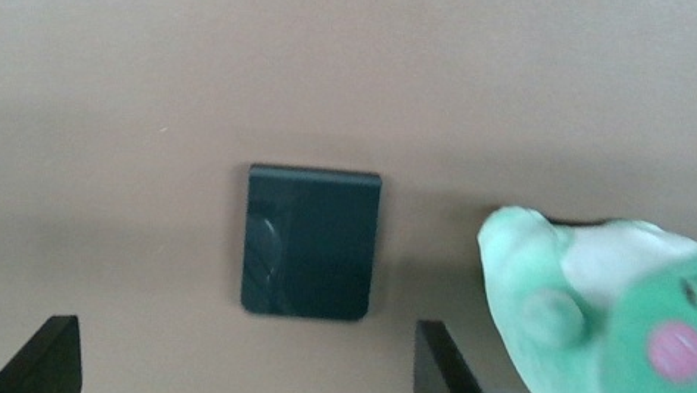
what sideways move puts the gripper in line with the plush in cm?

Right: 12.9 cm

How far should the end effector advance along its axis to be level with the plush in cm?

3.1 cm

